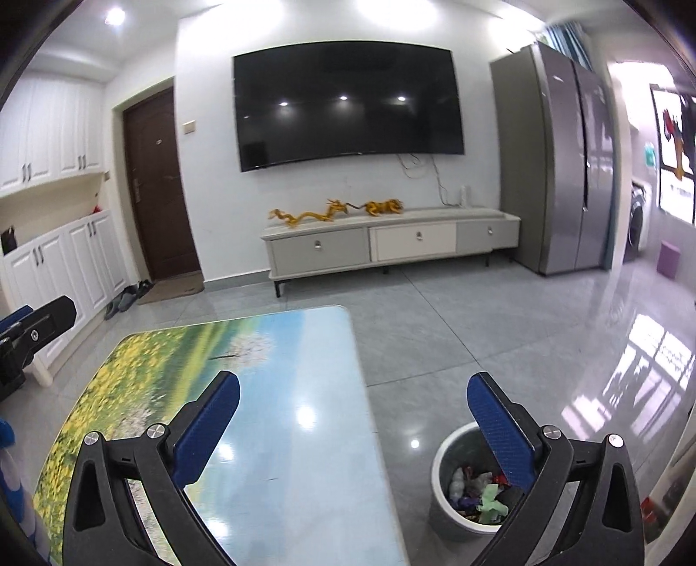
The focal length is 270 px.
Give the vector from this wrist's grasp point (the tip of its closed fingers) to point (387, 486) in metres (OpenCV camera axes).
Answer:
(0.033, 0.149, 0.084)

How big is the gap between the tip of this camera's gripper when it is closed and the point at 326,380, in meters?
0.245

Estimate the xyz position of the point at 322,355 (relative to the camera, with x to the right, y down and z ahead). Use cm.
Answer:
(-4.7, 9.0, 40.6)

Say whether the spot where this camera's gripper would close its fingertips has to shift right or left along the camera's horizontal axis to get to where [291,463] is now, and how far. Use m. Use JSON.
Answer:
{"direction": "left", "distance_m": 0.068}

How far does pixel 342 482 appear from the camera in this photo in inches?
8.69

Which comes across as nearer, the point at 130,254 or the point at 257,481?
the point at 257,481

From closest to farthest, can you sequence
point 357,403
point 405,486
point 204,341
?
point 357,403 → point 204,341 → point 405,486

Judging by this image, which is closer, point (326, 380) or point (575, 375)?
point (326, 380)

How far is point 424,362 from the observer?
1.024 metres

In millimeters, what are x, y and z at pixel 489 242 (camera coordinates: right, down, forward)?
(977, -392, 1730)

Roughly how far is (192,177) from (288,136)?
743 mm

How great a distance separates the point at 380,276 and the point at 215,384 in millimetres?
1748

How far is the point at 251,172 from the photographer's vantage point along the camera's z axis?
1.564m

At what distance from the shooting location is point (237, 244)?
1778 mm

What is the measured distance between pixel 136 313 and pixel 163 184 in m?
1.260

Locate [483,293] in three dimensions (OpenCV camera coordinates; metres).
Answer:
(0.784, -0.019, 1.479)

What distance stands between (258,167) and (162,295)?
1.415 metres

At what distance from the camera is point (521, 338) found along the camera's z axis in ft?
3.481

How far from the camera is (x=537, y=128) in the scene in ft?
3.991

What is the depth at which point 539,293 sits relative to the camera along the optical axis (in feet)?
4.597

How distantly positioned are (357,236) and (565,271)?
5.382 feet

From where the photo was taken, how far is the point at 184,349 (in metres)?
0.443

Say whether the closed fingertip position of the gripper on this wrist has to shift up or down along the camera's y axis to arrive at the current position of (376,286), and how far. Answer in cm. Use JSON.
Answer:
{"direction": "up", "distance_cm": 9.9}

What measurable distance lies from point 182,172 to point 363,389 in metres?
1.953

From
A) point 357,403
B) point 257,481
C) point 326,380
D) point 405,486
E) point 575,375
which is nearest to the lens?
point 257,481

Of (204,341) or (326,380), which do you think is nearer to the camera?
(326,380)

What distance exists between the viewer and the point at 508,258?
1.940 metres
